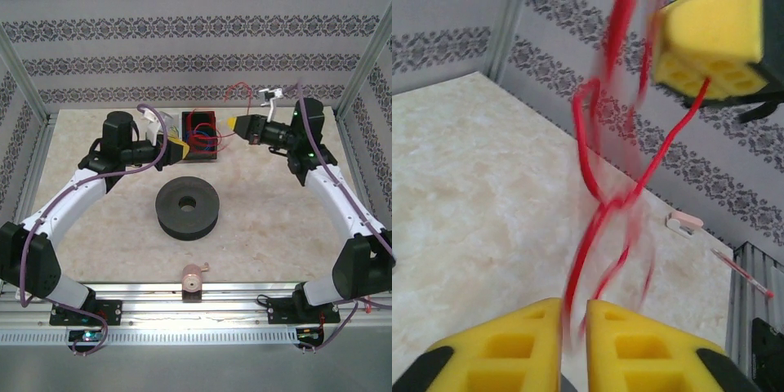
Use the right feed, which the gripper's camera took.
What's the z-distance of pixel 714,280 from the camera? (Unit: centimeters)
60.4 cm
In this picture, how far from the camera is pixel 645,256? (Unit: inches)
22.2 in
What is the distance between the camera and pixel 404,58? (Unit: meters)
0.542 m
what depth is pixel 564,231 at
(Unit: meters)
0.520 m
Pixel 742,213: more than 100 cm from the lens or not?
no
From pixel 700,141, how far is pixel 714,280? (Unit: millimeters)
283 mm
